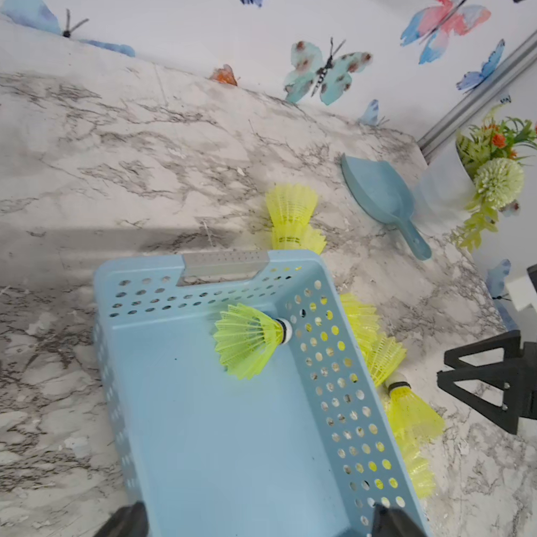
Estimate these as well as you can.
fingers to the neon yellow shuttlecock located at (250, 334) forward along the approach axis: 229 millimetres.
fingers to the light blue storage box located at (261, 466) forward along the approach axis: 169 millimetres.
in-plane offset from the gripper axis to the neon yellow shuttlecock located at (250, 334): 6 millimetres left, then 76 millimetres down.
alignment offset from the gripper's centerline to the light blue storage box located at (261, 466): 4 millimetres right, then 169 millimetres down.
